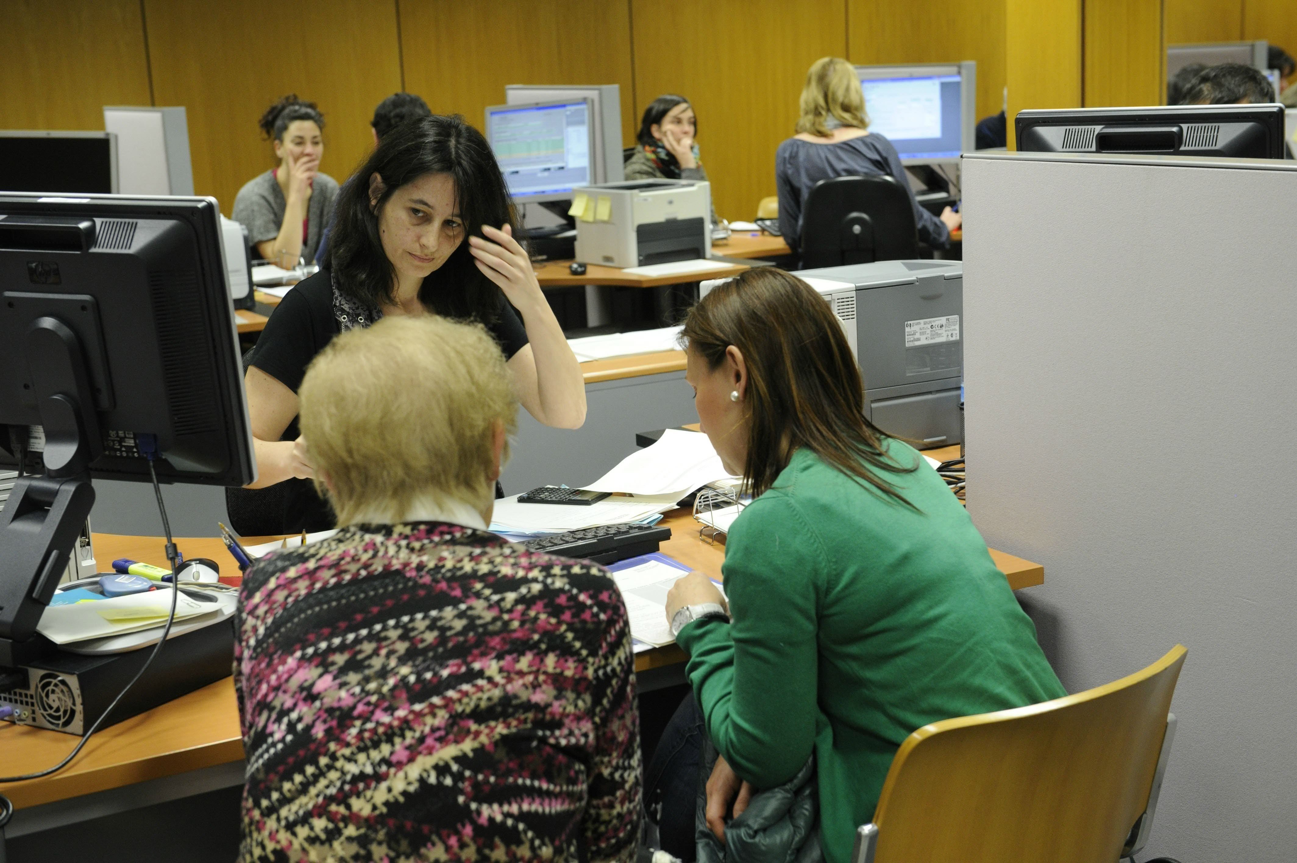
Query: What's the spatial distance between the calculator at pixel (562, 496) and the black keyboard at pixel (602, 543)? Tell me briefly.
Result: Just about 0.31 metres.
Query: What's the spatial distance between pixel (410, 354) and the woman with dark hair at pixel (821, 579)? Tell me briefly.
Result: Just about 0.61 metres.
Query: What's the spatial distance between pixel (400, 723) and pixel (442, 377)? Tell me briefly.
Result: Just about 0.39 metres.
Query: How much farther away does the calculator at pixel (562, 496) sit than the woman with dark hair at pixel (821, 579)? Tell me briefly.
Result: By about 0.84 metres.
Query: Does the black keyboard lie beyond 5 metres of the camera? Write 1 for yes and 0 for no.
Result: 0
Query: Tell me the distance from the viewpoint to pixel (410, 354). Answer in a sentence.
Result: It's 2.08 metres away.
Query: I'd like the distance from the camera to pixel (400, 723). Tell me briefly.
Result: Approximately 2.00 metres.
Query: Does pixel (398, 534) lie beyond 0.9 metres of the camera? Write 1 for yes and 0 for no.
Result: 1
